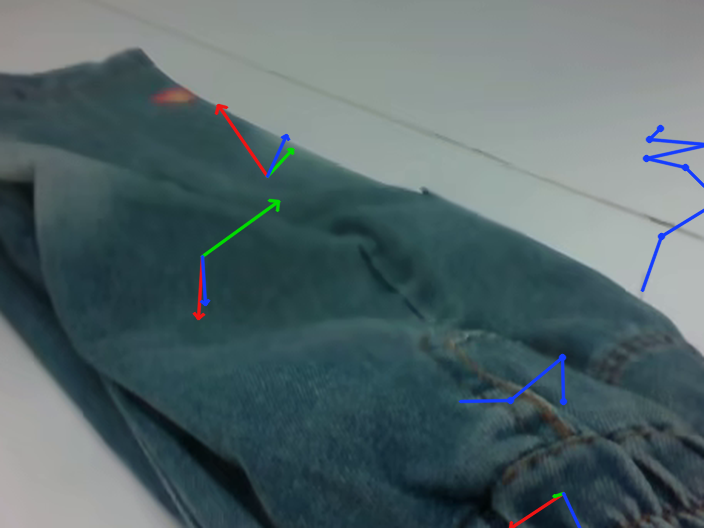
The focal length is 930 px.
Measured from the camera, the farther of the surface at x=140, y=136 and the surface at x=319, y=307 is the surface at x=140, y=136.
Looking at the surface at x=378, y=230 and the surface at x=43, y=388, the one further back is the surface at x=378, y=230.
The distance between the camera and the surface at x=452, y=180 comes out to 49.5 cm.
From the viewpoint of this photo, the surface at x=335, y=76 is 63.3 cm away.
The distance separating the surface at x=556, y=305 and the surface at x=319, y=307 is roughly 8.5 cm.
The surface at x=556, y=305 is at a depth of 33.1 cm.
